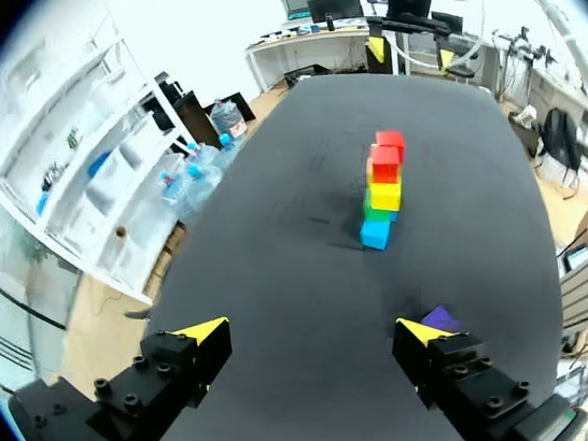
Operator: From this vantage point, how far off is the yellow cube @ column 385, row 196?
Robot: Its depth is about 0.238 metres.
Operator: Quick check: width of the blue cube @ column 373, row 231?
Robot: It's about 0.036 metres across.
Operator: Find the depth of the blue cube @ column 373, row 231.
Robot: About 0.279 metres from the camera.
